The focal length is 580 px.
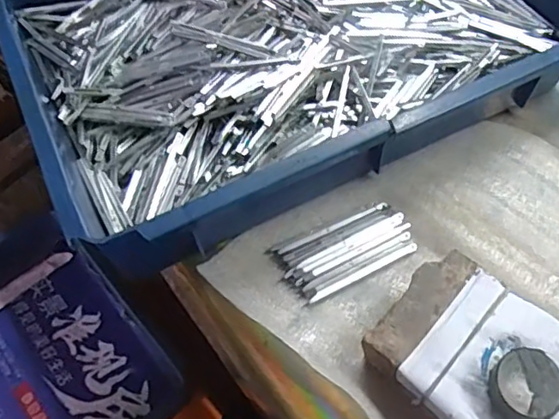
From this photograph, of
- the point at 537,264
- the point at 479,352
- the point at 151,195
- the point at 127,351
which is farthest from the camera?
the point at 127,351

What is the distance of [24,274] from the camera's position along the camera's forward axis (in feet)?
2.355

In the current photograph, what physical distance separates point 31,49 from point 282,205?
9.30 inches

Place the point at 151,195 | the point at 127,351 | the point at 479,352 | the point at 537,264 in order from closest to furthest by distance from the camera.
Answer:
1. the point at 479,352
2. the point at 537,264
3. the point at 151,195
4. the point at 127,351

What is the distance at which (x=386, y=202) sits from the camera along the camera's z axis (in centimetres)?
44.1

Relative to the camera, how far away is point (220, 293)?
1.388ft

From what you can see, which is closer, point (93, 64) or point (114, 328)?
point (93, 64)

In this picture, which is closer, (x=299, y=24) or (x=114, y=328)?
(x=299, y=24)

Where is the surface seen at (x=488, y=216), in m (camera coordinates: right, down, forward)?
(0.155, 0.005, 0.424)

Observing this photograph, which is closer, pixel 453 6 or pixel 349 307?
pixel 349 307

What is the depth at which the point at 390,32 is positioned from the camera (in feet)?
1.556

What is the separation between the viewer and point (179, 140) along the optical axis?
1.505ft

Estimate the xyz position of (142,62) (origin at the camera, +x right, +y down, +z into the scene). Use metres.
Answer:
(-0.108, -0.118, 0.471)

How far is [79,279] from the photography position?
2.357 feet

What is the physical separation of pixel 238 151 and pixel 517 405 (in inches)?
10.36

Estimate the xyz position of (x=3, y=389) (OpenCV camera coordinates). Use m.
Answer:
(-0.289, 0.188, 0.667)

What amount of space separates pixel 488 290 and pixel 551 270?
71 millimetres

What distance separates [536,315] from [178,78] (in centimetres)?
31.2

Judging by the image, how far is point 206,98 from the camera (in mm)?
454

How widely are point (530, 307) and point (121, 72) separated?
34.8 cm

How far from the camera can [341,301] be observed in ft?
1.355

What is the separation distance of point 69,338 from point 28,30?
35.5 cm

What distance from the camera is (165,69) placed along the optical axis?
0.467 m
